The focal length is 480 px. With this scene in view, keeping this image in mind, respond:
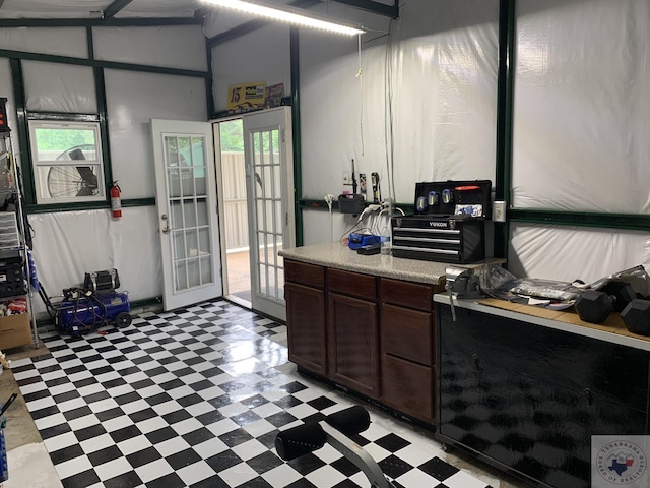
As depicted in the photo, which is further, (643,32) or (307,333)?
(307,333)

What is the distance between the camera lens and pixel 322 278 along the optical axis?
338 cm

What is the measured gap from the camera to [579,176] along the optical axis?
2684 millimetres

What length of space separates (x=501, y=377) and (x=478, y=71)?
74.7 inches

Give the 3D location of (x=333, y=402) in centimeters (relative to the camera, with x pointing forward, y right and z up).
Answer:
(331, 6, -108)

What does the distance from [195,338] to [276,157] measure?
1942mm

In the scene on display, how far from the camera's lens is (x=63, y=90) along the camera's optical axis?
485 centimetres

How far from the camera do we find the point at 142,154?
17.7 feet

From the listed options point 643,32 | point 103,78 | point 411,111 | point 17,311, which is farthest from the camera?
point 103,78

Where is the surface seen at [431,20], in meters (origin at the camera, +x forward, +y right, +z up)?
(3.34, 0.73, 1.54)

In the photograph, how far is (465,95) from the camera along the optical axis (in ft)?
10.4

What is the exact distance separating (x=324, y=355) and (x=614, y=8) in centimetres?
267

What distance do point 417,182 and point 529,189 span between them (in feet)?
2.75

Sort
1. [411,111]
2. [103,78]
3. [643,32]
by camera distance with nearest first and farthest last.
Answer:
[643,32] → [411,111] → [103,78]

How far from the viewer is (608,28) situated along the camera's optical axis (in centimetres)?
250

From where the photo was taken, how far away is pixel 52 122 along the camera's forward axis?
4812 mm

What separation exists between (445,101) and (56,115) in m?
3.81

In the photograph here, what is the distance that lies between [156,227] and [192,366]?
2.13 meters

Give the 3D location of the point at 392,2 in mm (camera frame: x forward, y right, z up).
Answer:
(3574, 499, 1782)

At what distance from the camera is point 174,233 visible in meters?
5.55

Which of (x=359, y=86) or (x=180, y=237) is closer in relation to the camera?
(x=359, y=86)

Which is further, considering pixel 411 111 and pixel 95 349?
pixel 95 349

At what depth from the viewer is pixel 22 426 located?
2.99m
